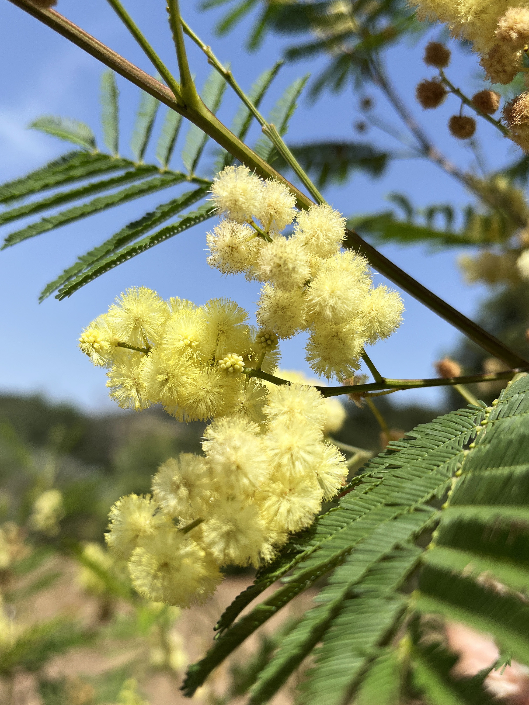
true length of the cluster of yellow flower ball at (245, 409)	1.9 inches.
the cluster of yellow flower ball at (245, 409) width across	1.2 inches.
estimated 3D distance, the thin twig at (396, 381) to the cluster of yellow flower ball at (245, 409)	0.8 inches.
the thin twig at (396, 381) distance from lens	3.0 inches.
